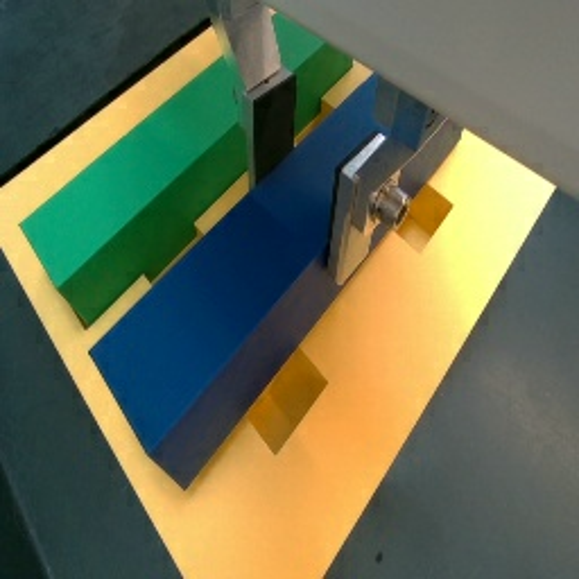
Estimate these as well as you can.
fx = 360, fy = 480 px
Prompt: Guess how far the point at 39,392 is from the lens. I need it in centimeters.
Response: 21.3 centimeters or so.

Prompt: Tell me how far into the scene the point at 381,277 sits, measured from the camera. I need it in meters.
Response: 0.176 meters from the camera.

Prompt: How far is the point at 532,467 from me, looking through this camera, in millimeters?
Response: Somewhere near 190 millimeters.

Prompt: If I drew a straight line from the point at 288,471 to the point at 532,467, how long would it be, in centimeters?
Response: That's roughly 14.2 centimeters.

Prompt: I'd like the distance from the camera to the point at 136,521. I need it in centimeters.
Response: It's 18.5 centimeters away.

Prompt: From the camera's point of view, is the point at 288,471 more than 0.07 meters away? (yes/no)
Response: yes

